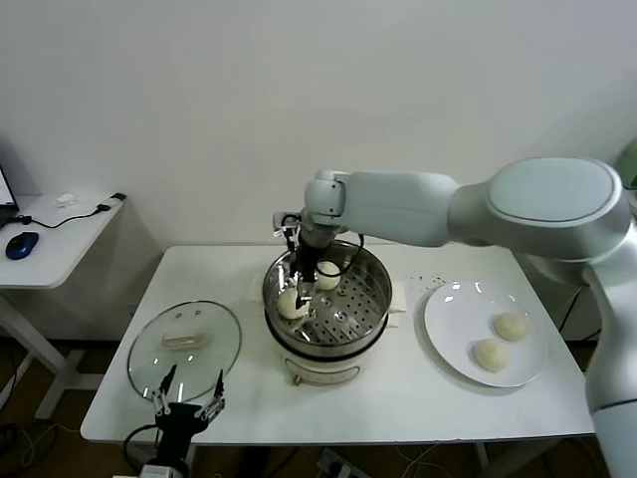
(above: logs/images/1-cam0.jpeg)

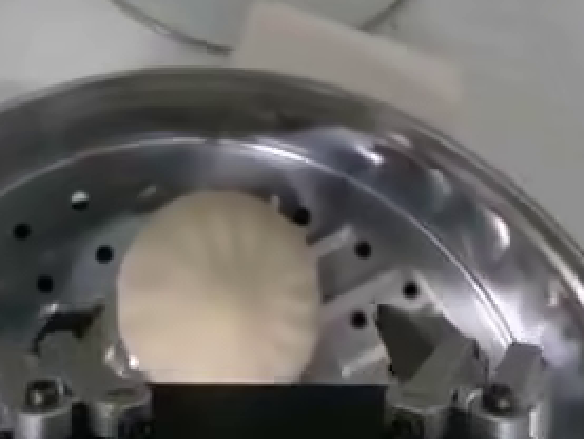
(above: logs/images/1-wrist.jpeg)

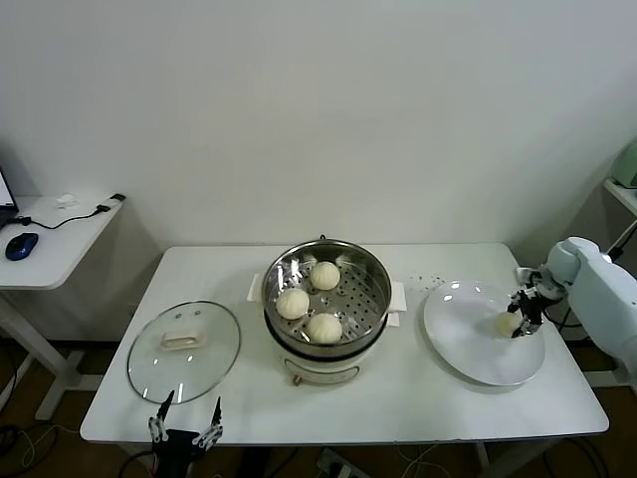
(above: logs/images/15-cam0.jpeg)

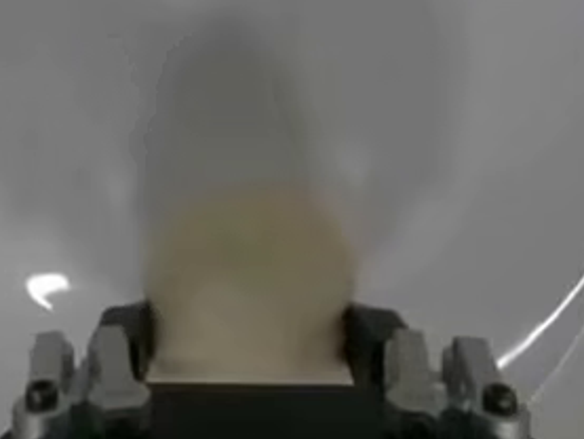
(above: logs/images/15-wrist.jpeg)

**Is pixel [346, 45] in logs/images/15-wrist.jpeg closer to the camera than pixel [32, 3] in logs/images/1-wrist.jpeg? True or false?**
True

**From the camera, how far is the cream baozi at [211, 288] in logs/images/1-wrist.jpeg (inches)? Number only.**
9.1

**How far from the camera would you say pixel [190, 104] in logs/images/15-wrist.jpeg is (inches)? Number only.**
9.2

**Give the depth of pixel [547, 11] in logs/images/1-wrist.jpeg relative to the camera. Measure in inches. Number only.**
18.9

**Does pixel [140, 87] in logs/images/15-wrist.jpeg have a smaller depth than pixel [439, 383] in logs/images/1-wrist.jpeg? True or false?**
False

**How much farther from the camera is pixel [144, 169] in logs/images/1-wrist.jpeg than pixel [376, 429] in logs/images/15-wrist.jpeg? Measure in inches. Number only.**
5.5

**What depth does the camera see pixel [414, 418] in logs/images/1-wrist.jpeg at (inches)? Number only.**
5.1

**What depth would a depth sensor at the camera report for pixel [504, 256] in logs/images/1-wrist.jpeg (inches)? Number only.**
9.5

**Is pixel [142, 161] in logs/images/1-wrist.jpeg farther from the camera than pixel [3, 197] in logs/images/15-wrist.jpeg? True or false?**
True

